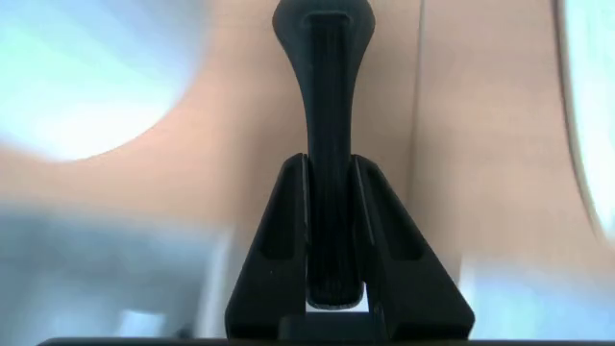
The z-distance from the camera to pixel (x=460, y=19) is 0.212 m.
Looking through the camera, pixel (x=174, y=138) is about 0.211 m away.
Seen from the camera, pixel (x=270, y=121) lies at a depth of 0.207 m.
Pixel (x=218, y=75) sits 0.209 m from the camera.
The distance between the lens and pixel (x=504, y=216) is 0.173 m.
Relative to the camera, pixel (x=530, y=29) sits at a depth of 0.198 m.
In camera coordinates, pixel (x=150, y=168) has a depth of 0.211 m.
